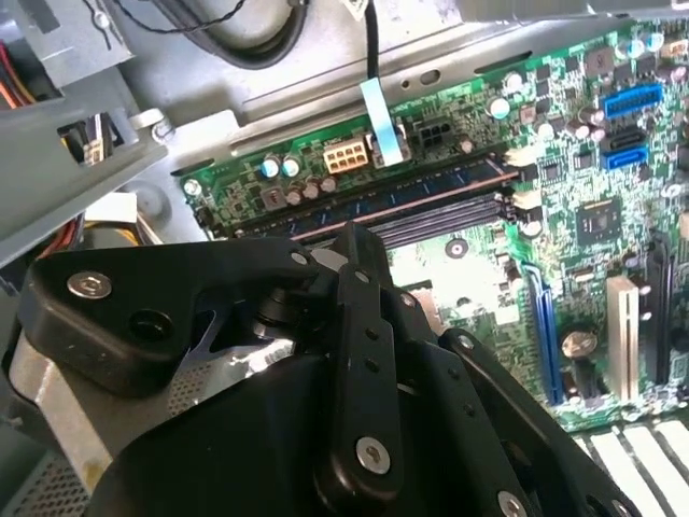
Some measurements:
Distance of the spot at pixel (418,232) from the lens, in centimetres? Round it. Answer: about 21 centimetres
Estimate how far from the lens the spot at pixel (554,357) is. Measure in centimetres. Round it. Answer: about 25 centimetres
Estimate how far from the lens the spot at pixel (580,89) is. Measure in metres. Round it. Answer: about 0.19 metres
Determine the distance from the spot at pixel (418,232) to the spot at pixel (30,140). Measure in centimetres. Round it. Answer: about 16 centimetres
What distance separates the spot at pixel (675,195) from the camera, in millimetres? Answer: about 205 millimetres
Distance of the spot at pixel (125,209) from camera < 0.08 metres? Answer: no
